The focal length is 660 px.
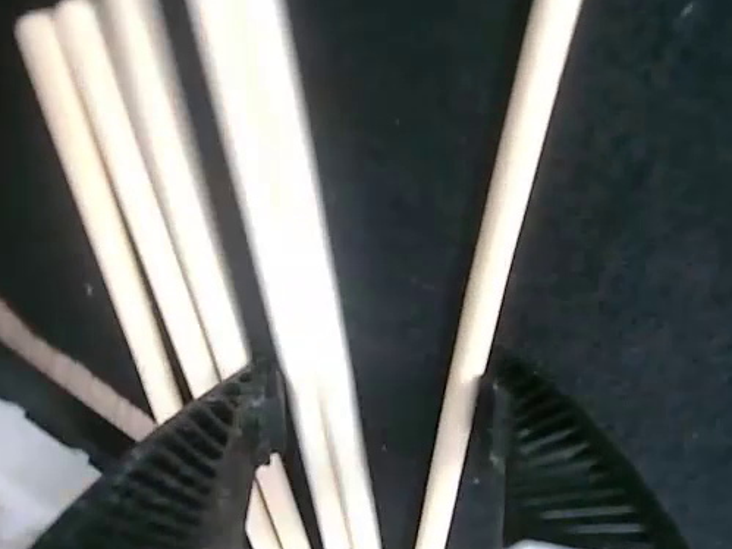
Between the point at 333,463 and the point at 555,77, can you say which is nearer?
the point at 555,77

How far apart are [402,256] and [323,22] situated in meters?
0.037

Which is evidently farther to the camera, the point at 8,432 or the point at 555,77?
the point at 8,432

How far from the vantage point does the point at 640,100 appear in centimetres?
9.1

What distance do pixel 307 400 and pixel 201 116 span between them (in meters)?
0.054

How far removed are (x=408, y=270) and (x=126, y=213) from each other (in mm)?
45

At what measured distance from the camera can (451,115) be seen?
0.093 m

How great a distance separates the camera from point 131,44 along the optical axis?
0.089 metres

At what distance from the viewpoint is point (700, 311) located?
108 mm

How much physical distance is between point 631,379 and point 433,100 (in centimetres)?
6.0

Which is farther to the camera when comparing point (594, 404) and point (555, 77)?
point (594, 404)

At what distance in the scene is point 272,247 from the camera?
10.6 centimetres

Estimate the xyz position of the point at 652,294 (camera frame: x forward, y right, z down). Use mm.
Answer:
(107, 45, 3)

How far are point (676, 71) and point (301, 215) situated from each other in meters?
0.055

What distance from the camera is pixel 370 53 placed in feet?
0.291

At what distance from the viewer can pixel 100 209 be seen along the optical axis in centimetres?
10.3

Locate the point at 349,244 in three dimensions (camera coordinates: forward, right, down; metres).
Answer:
(0.105, -0.003, -0.005)

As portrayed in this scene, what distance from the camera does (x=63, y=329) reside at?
0.116 m

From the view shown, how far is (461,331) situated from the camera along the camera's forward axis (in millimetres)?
112

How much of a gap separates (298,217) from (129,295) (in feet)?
0.110

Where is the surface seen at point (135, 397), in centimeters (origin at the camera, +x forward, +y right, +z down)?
(12.3, -4.3, 2.3)
